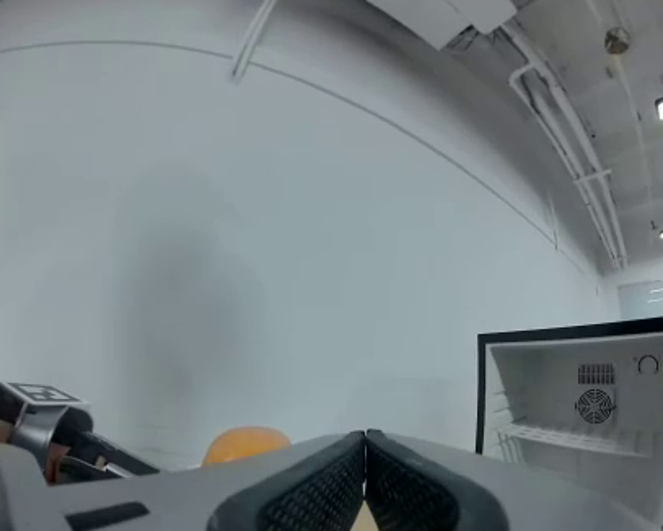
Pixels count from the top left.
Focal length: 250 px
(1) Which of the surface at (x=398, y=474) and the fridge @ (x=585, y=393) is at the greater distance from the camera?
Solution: The fridge @ (x=585, y=393) is the farther one.
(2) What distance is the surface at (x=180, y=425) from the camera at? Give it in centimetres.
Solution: 40.2 centimetres from the camera.
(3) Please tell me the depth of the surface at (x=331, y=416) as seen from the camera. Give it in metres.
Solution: Somewhere near 0.536 metres.
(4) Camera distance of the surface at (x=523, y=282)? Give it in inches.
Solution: 46.2 inches or so.
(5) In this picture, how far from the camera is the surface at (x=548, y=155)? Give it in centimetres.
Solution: Estimated at 200.0 centimetres.
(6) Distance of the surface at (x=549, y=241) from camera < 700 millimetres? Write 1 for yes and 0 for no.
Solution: 0
